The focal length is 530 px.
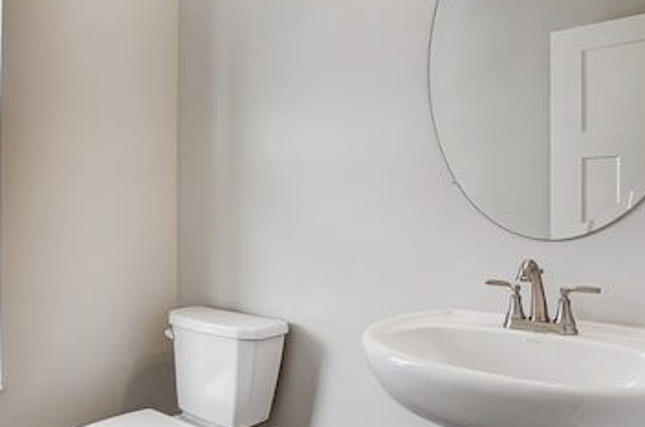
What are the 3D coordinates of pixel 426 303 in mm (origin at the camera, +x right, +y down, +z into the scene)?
(284, 253, 1513)

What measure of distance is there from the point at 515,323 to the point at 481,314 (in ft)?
0.44

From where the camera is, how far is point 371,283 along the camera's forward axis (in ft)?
5.31

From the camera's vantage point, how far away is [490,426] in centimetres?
91

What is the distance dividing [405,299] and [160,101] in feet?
4.05

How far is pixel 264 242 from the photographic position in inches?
73.1

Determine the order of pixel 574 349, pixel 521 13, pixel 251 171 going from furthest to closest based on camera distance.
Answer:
1. pixel 251 171
2. pixel 521 13
3. pixel 574 349

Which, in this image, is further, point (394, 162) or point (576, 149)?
point (394, 162)

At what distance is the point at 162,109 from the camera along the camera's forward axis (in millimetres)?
2069

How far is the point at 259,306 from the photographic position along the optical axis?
187 centimetres

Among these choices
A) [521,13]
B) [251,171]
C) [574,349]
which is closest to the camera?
[574,349]

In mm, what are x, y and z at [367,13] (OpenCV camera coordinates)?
(129, -607, 1636)

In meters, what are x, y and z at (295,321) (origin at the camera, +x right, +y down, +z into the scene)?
(-0.10, 0.37, 1.78)

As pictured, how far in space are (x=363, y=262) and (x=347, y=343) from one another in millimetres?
265

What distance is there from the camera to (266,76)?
1.86 m

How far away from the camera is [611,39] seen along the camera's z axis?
130cm

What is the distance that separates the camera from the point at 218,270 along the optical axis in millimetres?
1995

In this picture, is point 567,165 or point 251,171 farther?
point 251,171

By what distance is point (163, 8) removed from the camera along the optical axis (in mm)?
2073

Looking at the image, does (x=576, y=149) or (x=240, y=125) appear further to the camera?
(x=240, y=125)

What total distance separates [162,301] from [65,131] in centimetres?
75

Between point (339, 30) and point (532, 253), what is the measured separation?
2.90ft

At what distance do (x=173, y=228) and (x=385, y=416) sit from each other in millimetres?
1100
